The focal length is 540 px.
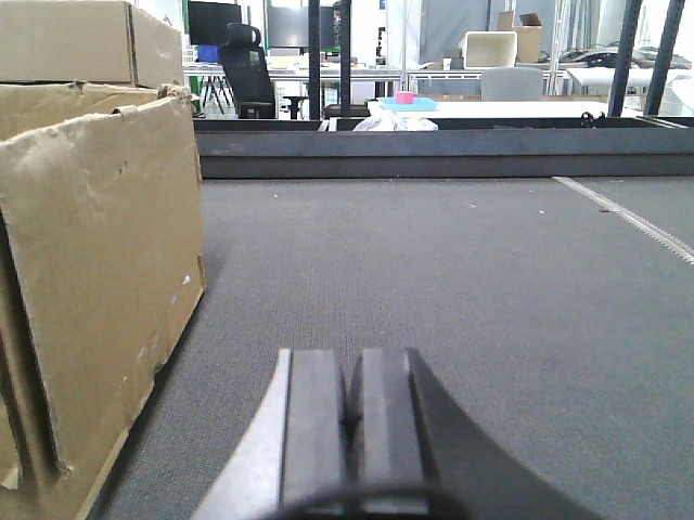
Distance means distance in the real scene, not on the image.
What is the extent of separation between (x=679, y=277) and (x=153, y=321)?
503mm

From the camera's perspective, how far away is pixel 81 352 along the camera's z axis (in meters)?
0.264

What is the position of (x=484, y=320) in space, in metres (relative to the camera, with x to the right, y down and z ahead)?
(0.121, 0.067, 0.466)

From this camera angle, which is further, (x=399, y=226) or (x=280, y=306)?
(x=399, y=226)

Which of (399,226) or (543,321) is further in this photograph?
(399,226)

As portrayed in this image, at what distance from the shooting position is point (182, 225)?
1.452 ft

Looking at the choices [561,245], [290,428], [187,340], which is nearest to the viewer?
[290,428]

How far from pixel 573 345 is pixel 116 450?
33.6 cm

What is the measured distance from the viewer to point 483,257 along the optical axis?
603mm

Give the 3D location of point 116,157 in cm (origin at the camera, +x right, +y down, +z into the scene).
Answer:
(-13.0, -4.9, 30.7)

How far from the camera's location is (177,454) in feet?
1.050

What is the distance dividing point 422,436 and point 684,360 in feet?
1.350

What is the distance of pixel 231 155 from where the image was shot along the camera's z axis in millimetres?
931

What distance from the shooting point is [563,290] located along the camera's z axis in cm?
52.0

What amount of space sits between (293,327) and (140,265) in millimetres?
153

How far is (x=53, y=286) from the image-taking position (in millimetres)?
238

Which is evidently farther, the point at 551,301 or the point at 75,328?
the point at 551,301

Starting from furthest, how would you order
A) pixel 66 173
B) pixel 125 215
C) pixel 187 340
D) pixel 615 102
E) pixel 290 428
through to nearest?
pixel 615 102, pixel 187 340, pixel 125 215, pixel 66 173, pixel 290 428

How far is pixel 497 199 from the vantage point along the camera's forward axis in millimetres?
819

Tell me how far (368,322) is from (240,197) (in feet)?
1.438

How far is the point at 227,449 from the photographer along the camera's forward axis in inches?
12.72

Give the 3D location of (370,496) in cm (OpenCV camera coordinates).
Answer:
(0.3, 3.5, 7.3)

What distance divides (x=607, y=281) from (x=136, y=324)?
17.46 inches
